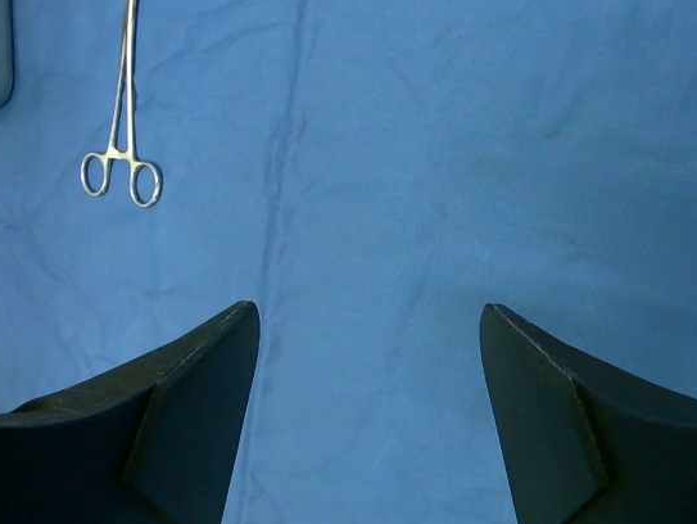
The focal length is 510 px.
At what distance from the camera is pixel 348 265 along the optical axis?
11.45 inches

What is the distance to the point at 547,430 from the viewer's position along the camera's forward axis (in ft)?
0.300

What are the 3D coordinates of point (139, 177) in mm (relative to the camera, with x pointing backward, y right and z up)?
(-351, -144, 58)

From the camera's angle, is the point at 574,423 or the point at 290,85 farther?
the point at 290,85

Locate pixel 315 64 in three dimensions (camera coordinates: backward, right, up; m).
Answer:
(-0.281, -0.019, 0.111)

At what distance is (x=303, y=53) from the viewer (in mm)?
283

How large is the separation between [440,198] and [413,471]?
157mm

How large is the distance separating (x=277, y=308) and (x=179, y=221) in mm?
92

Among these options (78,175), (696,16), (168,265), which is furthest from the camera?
(78,175)

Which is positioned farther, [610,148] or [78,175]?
[78,175]

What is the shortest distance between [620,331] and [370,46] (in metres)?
0.192

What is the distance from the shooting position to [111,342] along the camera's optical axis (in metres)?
0.386

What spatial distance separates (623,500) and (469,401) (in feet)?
0.702

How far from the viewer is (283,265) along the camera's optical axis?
1.016ft

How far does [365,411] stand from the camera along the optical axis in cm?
30.0

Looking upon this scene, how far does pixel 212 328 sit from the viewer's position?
12.1 cm

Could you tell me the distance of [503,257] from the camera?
252mm

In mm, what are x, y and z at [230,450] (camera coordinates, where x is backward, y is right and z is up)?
(-126, -29, -46)

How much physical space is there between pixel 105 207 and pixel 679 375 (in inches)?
14.48

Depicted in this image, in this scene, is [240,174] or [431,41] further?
[240,174]

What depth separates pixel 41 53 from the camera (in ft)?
1.231

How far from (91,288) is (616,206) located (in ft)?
1.174

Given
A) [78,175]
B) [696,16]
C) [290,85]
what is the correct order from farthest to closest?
[78,175]
[290,85]
[696,16]
